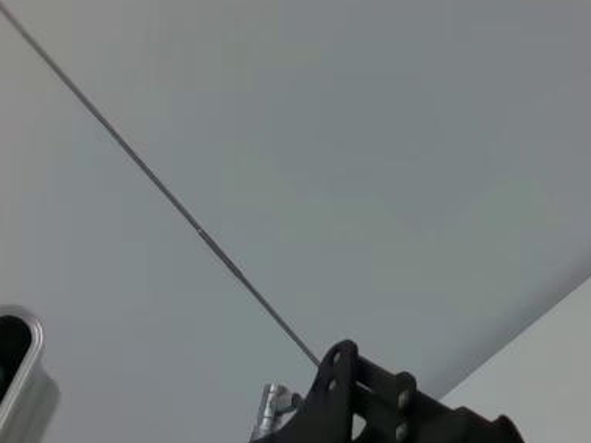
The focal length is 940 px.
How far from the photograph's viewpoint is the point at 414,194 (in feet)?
2.29

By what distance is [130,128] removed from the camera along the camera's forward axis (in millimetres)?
653

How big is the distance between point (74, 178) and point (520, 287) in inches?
13.58

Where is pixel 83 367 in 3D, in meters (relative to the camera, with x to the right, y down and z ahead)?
(-0.154, 0.106, 0.695)

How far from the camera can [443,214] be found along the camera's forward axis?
704 mm

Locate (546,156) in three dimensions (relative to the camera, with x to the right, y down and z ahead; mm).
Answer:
(189, -49, 704)

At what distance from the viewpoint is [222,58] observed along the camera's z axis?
0.65 m

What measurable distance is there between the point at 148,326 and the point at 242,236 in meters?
0.10

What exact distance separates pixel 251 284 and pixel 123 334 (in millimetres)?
99

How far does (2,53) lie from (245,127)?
0.17 m

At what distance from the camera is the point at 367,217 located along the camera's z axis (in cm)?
69.6

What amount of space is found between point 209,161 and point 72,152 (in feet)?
0.30

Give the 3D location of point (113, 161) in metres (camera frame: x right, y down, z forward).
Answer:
(-0.126, -0.041, 0.657)

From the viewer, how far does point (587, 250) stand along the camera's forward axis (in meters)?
0.73

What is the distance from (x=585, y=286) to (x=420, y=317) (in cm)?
12.8

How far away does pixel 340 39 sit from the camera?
25.90 inches

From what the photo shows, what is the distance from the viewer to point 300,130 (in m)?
0.67

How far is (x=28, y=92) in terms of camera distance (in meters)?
0.64
